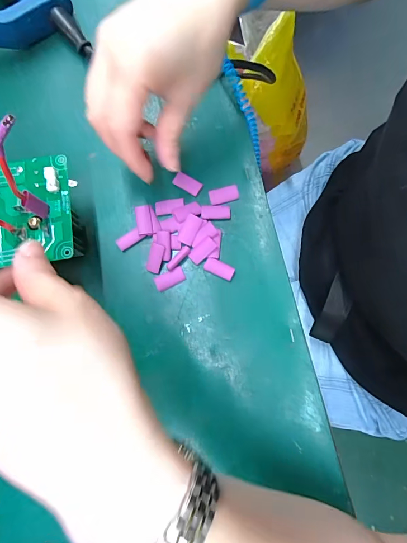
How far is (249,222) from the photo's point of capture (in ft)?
0.95

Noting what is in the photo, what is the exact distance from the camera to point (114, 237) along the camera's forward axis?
0.964ft

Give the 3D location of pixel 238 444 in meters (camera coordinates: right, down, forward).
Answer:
(0.027, 0.133, 0.261)

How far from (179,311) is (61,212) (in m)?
0.12

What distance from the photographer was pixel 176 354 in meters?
0.28

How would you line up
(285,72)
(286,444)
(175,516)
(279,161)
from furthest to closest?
(279,161), (285,72), (286,444), (175,516)

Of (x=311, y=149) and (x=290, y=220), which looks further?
(x=311, y=149)

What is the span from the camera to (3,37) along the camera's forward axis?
1.001ft

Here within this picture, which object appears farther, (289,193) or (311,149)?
(311,149)

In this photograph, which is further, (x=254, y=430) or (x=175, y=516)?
(x=254, y=430)

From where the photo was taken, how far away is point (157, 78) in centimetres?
20.2

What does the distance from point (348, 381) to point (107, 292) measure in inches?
11.79

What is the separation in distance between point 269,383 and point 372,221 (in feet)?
0.48

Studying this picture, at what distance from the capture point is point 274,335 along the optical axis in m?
0.27

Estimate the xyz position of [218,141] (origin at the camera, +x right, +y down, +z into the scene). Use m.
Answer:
(0.014, -0.122, 0.315)

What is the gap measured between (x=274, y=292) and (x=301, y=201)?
0.732ft

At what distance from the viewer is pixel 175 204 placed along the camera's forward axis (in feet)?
0.96

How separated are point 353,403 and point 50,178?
0.40m

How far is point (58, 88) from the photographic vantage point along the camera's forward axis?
1.057 feet

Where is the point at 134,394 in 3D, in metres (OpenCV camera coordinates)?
(-0.026, 0.047, 0.129)

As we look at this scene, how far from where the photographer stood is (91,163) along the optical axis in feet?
1.01

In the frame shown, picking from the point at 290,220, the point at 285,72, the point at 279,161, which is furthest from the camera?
the point at 279,161

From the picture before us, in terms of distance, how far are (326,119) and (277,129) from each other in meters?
0.63
